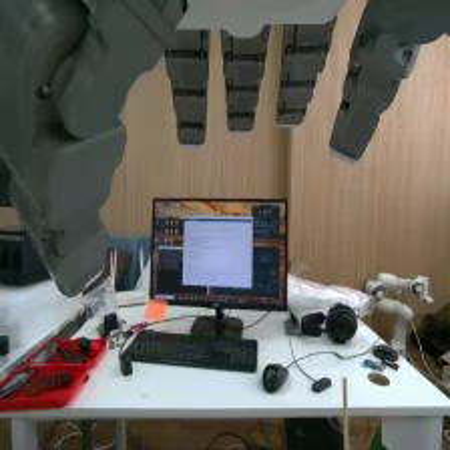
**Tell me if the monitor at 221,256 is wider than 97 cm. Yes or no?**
No

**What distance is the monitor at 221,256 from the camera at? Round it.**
42 in or so.

